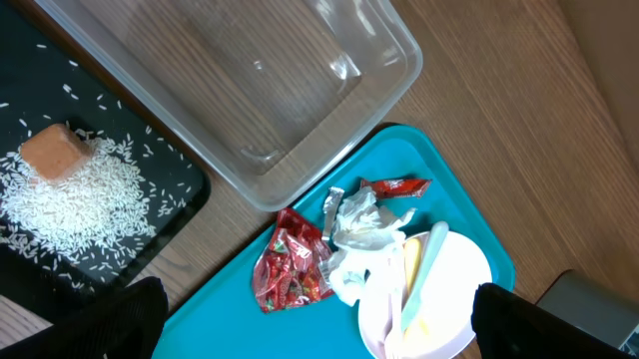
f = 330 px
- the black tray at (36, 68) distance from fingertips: 33 cm.
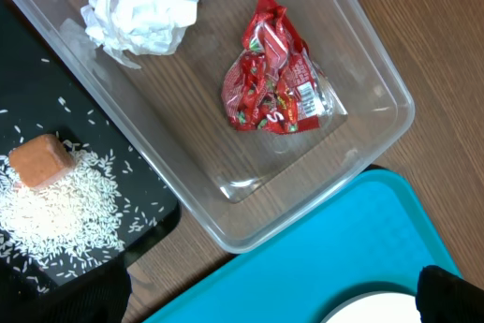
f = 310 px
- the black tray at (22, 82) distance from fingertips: 31 cm.
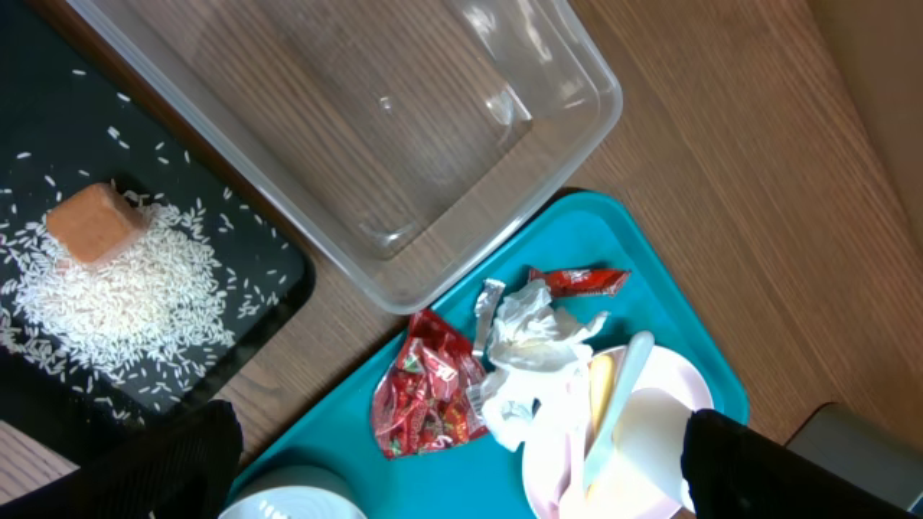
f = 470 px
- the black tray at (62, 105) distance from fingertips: 33 cm.
